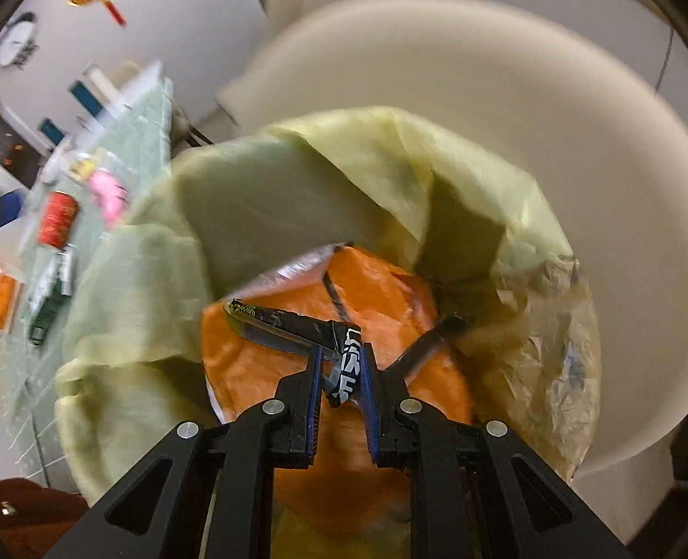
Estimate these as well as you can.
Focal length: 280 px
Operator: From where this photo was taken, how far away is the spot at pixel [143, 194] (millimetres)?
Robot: about 105 mm
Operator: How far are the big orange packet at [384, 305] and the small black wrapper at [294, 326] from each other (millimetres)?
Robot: about 45 mm
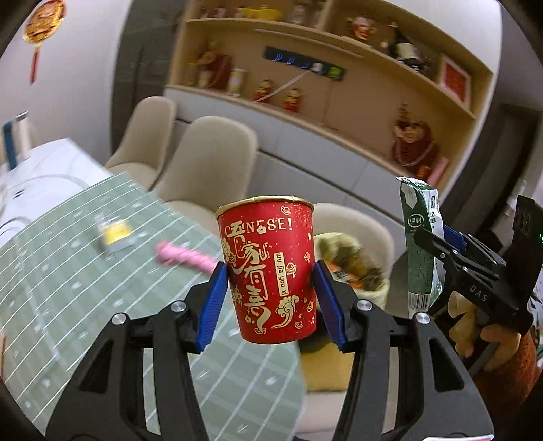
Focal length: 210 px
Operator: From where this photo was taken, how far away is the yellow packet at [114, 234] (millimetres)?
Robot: about 340 mm
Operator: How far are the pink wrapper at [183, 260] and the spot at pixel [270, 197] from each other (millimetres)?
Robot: about 329 mm
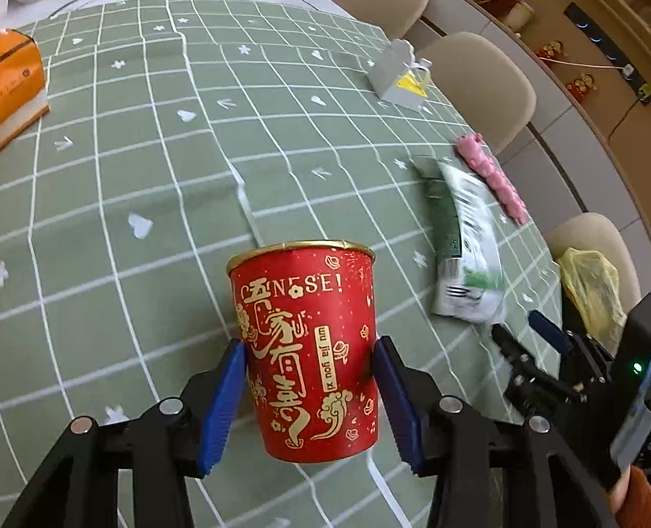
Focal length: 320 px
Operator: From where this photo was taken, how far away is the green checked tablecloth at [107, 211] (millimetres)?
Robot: about 155 mm
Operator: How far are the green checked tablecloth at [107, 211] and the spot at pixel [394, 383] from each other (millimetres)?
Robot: about 180 mm
